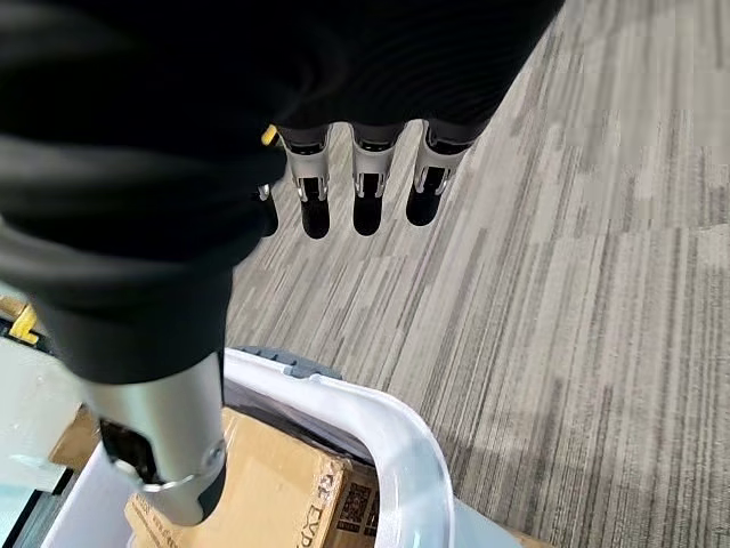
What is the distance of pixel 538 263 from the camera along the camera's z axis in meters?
0.668

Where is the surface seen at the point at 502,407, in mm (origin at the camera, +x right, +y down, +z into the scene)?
(246, 184, 575)

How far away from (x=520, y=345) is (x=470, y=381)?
0.104 metres

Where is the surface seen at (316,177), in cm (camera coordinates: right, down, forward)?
(-1.4, -5.1, 16.0)

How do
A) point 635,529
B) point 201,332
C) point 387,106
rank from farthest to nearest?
1. point 635,529
2. point 387,106
3. point 201,332

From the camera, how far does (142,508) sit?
299mm

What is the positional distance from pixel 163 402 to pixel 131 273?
0.025 meters

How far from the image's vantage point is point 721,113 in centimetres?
60.0

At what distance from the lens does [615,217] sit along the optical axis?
2.047ft

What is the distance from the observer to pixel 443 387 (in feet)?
2.156

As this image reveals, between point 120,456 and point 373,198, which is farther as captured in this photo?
point 373,198

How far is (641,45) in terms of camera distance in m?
0.792

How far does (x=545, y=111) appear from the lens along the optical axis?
869 millimetres

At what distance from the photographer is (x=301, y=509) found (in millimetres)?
195

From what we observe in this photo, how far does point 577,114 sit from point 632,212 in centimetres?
32.2

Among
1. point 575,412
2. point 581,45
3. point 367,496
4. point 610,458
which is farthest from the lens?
point 581,45

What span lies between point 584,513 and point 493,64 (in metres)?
0.564

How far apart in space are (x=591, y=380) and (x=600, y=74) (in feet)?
2.391

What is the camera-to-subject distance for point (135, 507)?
30.7 cm

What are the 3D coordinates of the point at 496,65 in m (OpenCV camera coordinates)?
(0.031, -0.046, 0.074)

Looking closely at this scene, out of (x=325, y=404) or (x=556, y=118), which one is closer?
(x=325, y=404)

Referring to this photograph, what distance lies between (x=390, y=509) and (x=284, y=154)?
116 mm

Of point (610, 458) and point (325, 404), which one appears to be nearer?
point (325, 404)
